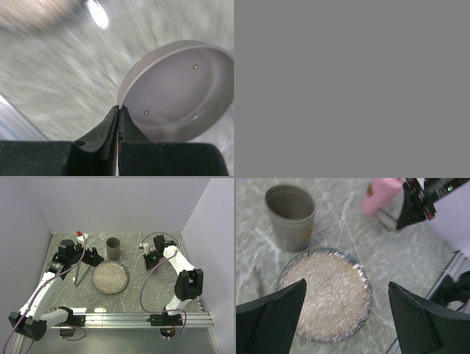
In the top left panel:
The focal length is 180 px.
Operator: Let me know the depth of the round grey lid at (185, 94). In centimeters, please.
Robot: 16.0 centimeters
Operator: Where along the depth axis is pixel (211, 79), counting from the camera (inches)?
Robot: 6.1 inches
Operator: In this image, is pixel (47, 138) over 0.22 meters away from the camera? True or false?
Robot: true
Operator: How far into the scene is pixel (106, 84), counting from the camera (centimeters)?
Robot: 27.2 centimeters
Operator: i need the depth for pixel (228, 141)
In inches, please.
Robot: 10.1 inches
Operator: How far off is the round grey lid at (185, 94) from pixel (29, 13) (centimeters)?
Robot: 22.6 centimeters
